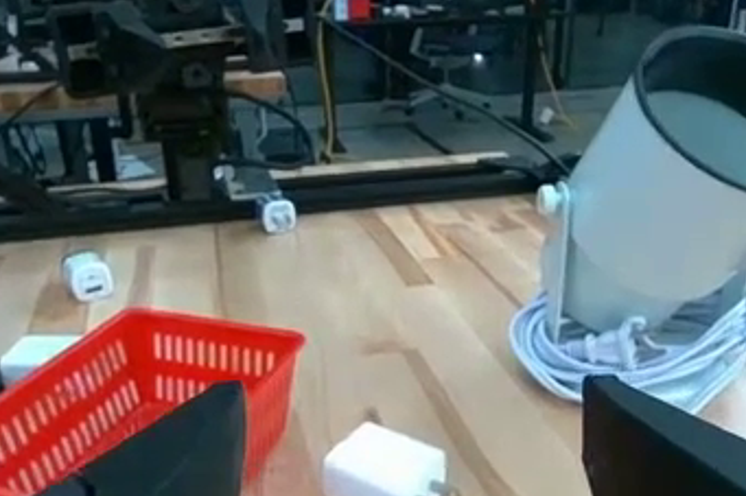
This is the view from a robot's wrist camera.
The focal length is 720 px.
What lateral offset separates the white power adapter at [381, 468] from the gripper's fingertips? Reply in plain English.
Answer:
It's 0.2 cm to the left.
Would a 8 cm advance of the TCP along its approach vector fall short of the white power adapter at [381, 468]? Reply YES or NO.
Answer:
YES.
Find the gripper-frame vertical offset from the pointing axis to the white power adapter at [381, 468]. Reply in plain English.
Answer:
You'd move 12.9 cm down.
